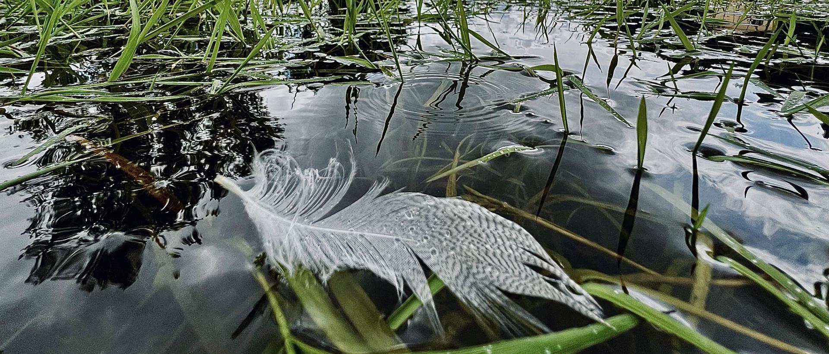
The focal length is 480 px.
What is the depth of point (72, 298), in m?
0.09
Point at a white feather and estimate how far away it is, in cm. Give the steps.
Pixel: (401, 239)
Edge pixels: (216, 180), (600, 309)
Span in pixels = sqrt((600 - 216)**2 + (309 - 180)**2) = 405 px
Real span ~ 8.6 cm
Distance = focal length * real span / span in pixels = 480 * 8.6 / 405 = 10.2 cm
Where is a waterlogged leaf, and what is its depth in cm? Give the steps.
Pixel: (481, 160)
Edge pixels: (426, 180), (532, 147)
Span in pixels = sqrt((532 - 426)**2 + (180 - 147)**2) = 111 px
Real span ~ 3.1 cm
Distance = focal length * real span / span in pixels = 480 * 3.1 / 111 = 13.4 cm
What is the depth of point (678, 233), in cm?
10.2
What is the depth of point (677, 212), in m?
0.11
